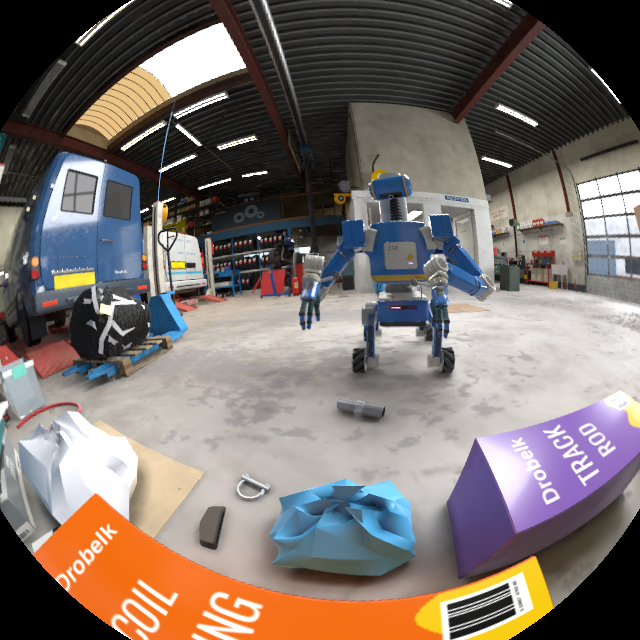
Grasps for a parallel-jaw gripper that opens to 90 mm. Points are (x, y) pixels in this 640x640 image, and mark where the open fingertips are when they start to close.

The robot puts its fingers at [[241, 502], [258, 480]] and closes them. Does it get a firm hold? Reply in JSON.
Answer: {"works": true}

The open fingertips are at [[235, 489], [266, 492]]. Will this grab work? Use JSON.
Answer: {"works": false, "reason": "finger_hits_object"}

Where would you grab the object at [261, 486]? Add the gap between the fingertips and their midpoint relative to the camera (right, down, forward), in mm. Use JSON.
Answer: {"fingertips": [[240, 501], [259, 480]], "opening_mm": 78, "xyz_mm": [-162, 398, 397]}

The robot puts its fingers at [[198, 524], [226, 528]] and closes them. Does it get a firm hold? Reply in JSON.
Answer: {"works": true}

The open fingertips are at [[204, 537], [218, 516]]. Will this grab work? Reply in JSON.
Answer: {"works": false, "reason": "too_narrow"}

